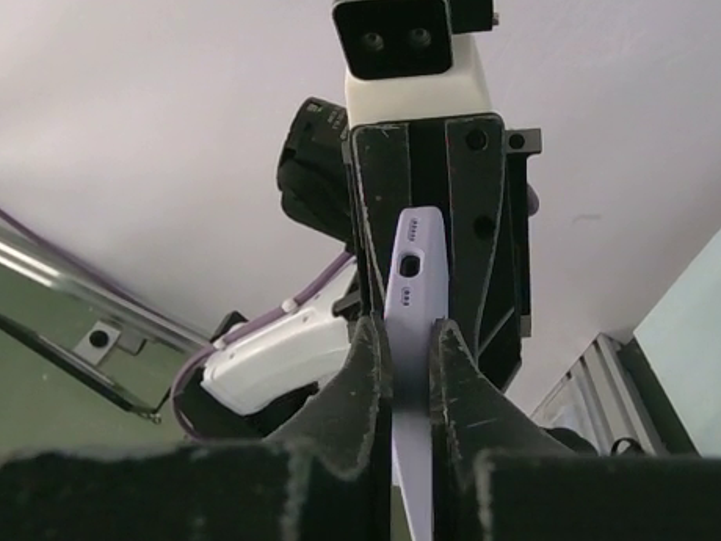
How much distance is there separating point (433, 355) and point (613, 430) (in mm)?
630

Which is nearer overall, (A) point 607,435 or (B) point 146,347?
(A) point 607,435

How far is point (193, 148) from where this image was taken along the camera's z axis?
0.761m

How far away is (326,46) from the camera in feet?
2.249

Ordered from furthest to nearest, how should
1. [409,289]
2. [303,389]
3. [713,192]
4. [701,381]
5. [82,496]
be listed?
[713,192] → [701,381] → [303,389] → [409,289] → [82,496]

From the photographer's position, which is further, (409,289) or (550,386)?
(550,386)

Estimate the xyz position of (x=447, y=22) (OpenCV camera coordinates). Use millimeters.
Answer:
(32, -92, 223)

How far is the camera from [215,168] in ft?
2.520

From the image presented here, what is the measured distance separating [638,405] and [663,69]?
373 mm

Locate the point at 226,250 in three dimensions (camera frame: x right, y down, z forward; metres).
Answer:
(-0.172, -0.027, 0.815)

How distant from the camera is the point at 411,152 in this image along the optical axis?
0.758 ft

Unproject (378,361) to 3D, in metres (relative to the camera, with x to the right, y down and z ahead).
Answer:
(0.003, 0.016, 0.110)

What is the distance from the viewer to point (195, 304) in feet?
2.820

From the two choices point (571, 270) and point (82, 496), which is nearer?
point (82, 496)

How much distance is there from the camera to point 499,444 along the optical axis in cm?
7.5

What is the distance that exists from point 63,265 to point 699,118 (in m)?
0.817

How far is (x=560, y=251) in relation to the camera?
2.471 ft

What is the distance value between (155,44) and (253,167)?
6.76 inches

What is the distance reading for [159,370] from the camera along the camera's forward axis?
0.887 meters

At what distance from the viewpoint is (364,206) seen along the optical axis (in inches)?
9.12

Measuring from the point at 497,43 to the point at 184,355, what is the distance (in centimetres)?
58.1

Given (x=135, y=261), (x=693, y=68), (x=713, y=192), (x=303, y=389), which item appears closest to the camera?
(x=303, y=389)

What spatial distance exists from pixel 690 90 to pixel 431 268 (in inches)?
25.18
